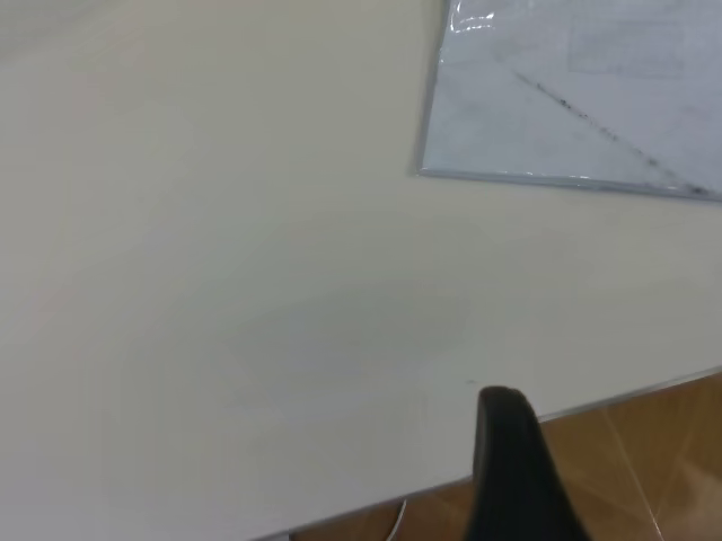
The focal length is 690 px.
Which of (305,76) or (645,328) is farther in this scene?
(305,76)

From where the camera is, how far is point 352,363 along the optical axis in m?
0.488

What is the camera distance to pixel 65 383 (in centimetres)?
49.6

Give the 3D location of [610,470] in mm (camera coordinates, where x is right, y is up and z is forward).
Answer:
(457, -364, 1317)

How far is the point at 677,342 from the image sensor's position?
0.481 meters

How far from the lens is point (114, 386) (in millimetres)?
492

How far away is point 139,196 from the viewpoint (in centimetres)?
56.2

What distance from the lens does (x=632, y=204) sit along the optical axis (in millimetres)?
529

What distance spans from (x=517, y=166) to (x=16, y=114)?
43.3 centimetres

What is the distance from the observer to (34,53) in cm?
63.7

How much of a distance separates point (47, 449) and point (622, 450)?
3.701 ft

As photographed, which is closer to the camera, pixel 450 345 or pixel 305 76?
pixel 450 345

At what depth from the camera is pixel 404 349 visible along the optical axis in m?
0.490

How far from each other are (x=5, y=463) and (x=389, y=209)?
1.072 ft

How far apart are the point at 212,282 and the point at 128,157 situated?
0.145m

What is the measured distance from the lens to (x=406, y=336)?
494 mm

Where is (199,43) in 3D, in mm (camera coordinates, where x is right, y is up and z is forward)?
(-153, 213, 628)

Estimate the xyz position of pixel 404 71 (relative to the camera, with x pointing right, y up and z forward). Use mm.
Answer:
(31, 180, 602)

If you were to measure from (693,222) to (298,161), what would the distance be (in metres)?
0.308

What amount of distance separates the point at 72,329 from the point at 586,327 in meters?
0.372
